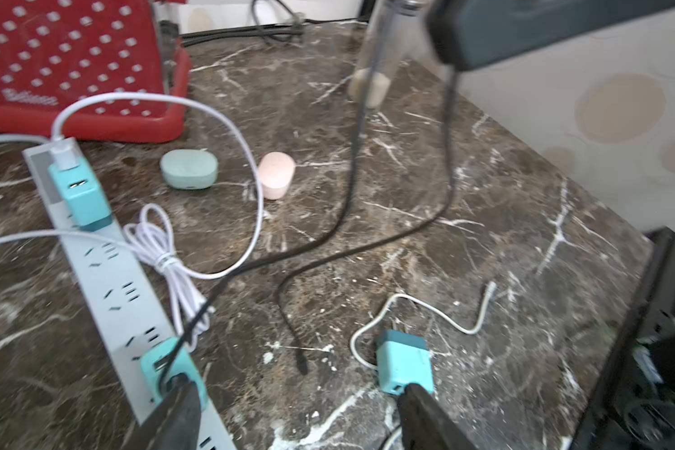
Does the hand's line of travel pass the power strip at (132,321) at a distance of 2 inches or less? Return a boolean.
False

How far must the jaws travel forward to reach the level of the power strip at (132,321), in inches? Number only.
4.5

So is the teal charger at (403,353) left of the fingers, or right of them?
right

Give the along-axis distance from the fingertip plane to the teal charger at (403,353). (Unit: inches) Number only.
5.0

